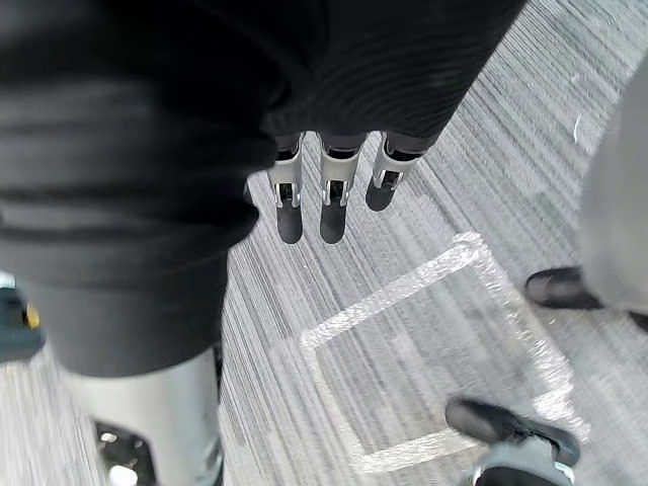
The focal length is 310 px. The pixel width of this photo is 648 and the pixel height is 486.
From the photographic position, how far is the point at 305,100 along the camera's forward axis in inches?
2.65

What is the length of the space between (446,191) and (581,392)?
0.38 metres

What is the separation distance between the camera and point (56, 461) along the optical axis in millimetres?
1321

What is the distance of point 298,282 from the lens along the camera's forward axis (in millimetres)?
693

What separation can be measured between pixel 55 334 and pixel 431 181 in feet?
2.03

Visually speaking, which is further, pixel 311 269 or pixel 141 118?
pixel 311 269

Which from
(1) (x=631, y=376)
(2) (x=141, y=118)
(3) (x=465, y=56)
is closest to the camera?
(2) (x=141, y=118)

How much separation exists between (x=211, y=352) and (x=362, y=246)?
0.58 meters

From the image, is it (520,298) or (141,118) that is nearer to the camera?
(141,118)

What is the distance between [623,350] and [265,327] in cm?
64.2

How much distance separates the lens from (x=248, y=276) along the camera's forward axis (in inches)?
30.45

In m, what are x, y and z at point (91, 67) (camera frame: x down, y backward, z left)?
(-0.022, -0.036, 0.027)

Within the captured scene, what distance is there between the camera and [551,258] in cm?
49.2

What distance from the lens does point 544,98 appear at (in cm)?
52.6

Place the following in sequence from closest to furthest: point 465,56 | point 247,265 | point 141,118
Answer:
point 141,118 → point 465,56 → point 247,265

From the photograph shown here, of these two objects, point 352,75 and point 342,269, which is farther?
point 342,269

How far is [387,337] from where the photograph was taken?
1.915ft

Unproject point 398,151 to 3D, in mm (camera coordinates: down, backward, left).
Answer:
(-39, -115, -31)

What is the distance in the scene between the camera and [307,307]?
2.212ft

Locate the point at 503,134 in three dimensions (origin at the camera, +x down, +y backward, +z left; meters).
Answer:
(-0.214, -0.547, -0.338)

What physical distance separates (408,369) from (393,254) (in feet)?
0.70

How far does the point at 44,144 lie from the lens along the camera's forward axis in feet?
0.13

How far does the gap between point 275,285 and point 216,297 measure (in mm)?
670
